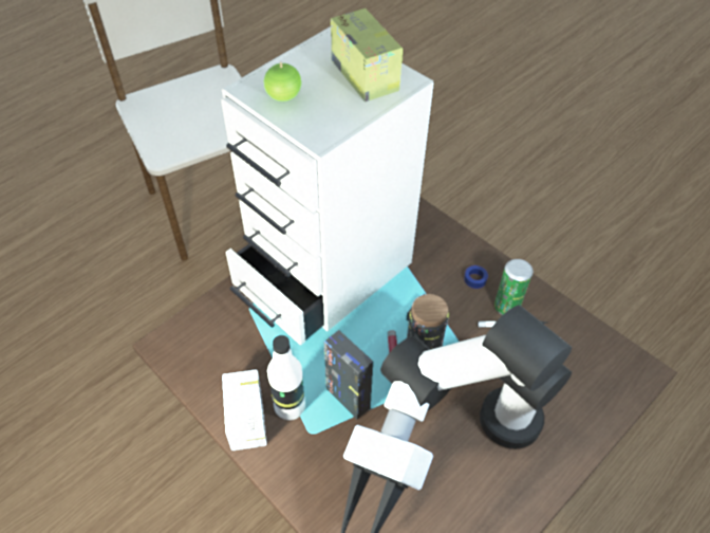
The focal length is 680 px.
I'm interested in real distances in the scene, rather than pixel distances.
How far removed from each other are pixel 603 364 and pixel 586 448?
0.190 metres

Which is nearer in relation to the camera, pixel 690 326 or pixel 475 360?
pixel 475 360

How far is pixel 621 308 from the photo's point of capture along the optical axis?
92.69 inches

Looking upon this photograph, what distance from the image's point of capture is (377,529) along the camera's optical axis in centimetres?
104.9

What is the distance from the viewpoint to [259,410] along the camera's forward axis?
1.224 meters

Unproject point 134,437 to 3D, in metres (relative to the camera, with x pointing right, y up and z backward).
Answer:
(-0.670, -0.519, -2.038)

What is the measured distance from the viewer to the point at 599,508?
1.938 m

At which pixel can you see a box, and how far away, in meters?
[366, 54], 1.062 meters

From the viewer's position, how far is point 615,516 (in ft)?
6.315

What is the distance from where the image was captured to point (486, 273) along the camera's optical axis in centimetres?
149.6

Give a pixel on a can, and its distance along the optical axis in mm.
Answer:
(512, 285), 1362 mm

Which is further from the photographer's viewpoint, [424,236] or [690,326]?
[690,326]

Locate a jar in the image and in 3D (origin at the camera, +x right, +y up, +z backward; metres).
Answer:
(428, 320), at (0.133, -0.099, -1.254)

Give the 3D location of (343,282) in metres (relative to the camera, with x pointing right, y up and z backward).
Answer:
(-0.022, -0.032, -1.342)

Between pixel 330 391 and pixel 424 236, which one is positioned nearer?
pixel 330 391

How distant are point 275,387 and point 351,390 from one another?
13.7 centimetres

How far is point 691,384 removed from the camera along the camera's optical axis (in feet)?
7.155

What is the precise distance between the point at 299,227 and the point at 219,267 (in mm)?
1304

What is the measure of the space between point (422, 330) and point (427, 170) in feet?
5.165

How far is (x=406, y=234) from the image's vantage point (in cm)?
142.5
